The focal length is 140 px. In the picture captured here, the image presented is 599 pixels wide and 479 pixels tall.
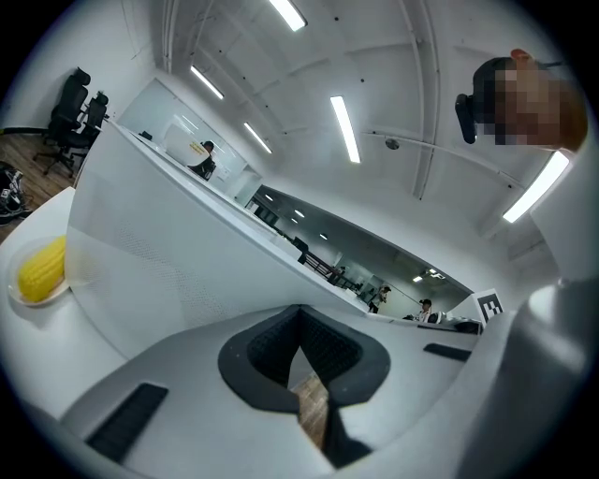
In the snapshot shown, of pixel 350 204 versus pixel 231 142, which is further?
pixel 231 142

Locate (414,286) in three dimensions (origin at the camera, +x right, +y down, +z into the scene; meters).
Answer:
(4.399, 1.914, 4.342)

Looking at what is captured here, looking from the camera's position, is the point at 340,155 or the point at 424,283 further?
the point at 424,283

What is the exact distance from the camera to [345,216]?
3.400 metres

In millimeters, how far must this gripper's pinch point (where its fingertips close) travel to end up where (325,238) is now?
5386

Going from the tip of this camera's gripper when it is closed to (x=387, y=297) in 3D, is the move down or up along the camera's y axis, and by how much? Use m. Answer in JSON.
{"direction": "down", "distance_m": 2.317}

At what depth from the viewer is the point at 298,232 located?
5.859 metres

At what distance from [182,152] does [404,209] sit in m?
3.668

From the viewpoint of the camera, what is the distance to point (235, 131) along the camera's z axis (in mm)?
3955

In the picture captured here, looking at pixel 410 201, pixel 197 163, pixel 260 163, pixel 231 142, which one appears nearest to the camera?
pixel 197 163

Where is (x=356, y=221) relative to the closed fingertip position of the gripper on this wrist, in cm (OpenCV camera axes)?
(136.4, -42.7, 312.2)

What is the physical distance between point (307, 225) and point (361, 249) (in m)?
2.319

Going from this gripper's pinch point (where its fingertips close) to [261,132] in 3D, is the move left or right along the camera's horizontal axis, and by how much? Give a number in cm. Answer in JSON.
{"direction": "left", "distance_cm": 133.7}

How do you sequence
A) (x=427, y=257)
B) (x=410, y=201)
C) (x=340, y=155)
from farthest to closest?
(x=340, y=155) > (x=410, y=201) > (x=427, y=257)

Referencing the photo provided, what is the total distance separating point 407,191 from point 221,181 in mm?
5713

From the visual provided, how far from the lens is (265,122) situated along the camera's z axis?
12.465 ft

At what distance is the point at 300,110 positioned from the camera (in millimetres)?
2926

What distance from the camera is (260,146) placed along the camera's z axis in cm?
479.4

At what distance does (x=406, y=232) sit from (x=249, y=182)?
5461 mm

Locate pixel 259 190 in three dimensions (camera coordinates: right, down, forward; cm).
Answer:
(-162.7, -193.6, 559.6)

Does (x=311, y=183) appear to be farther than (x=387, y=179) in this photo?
Yes

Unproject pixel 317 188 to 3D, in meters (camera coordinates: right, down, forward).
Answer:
(0.574, -1.474, 4.144)

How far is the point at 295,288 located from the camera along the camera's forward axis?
4.33 inches

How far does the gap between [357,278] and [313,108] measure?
5358 mm

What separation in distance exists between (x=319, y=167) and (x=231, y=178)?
3194 millimetres

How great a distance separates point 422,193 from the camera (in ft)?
7.739

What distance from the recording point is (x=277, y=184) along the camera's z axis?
5214 mm
